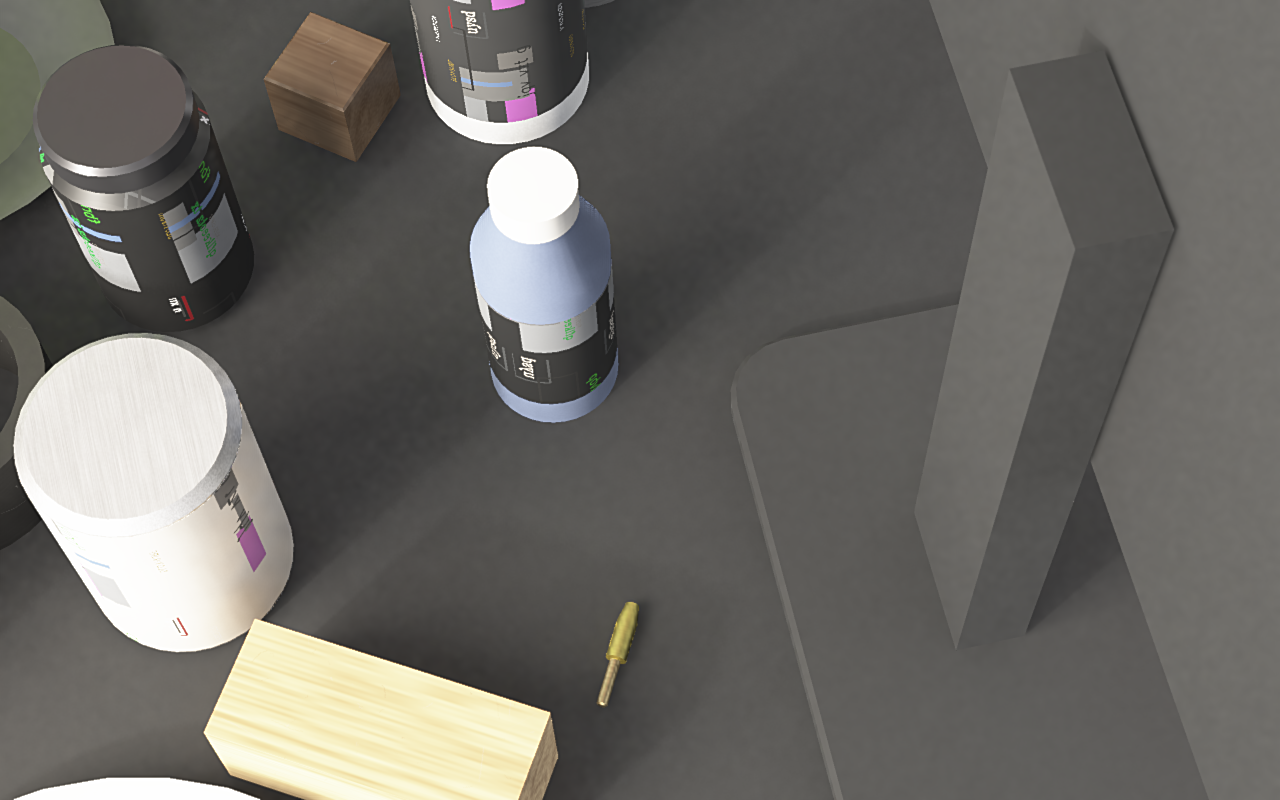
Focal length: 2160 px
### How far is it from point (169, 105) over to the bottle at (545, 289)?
In the real scene, point (169, 105) and the bottle at (545, 289) are separated by 148 millimeters, point to point.

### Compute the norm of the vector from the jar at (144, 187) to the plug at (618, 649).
The vector from the jar at (144, 187) to the plug at (618, 649) has a length of 232 millimeters.

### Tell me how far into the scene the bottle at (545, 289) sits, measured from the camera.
The camera sees the bottle at (545, 289) at a depth of 736 millimeters.

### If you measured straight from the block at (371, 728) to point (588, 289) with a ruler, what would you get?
A string stretched from the block at (371, 728) to point (588, 289) would measure 166 millimeters.

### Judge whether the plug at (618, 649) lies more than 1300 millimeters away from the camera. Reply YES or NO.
NO.

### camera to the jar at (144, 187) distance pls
The distance from the camera to the jar at (144, 187) is 752 millimeters.

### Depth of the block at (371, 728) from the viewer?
Looking through the camera, the block at (371, 728) is about 715 millimeters away.

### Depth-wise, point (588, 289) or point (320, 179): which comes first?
Of point (588, 289) and point (320, 179), the shallower in depth is point (588, 289).

